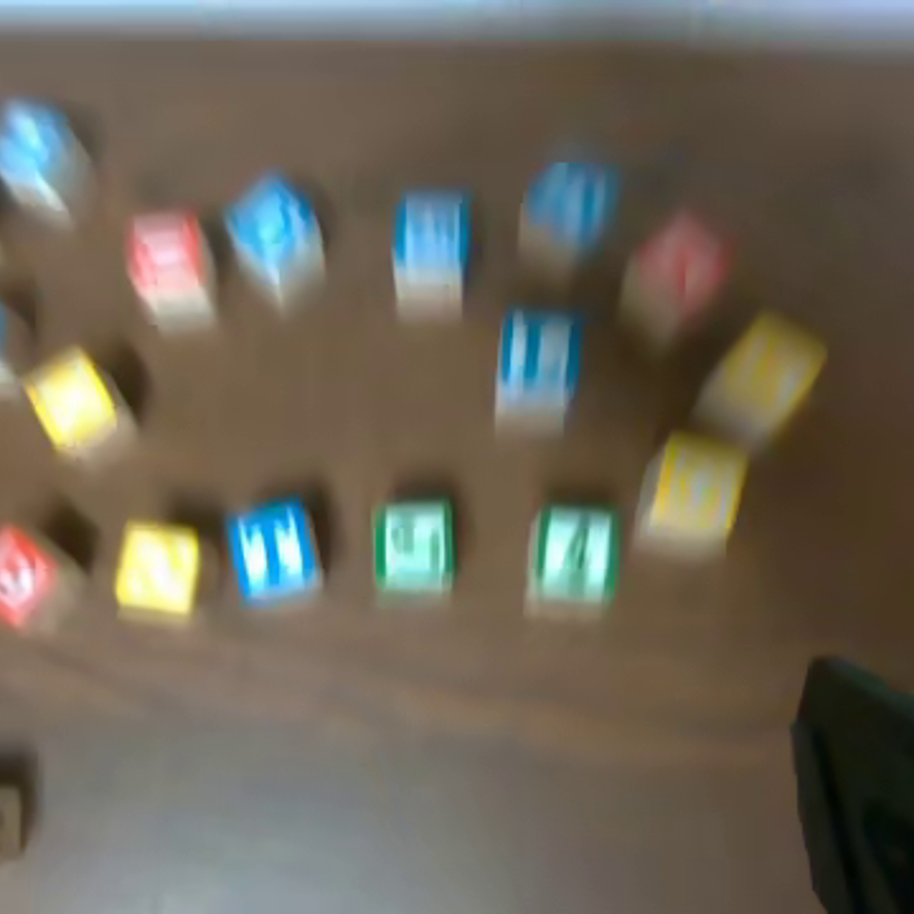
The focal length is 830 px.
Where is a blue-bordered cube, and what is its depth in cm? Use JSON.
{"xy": [272, 534], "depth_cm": 32.8}
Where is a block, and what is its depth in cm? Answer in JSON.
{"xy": [752, 394], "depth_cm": 32.5}
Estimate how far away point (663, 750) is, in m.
0.323
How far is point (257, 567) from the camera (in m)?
0.325
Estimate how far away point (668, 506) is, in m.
0.317
